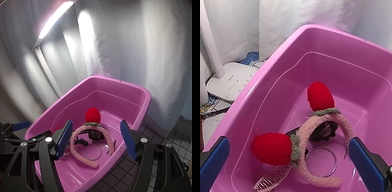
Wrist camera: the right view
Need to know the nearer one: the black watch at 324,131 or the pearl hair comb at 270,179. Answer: pearl hair comb
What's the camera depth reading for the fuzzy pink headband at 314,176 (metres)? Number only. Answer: 0.236
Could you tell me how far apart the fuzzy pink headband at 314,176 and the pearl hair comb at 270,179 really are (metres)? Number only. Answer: 0.078
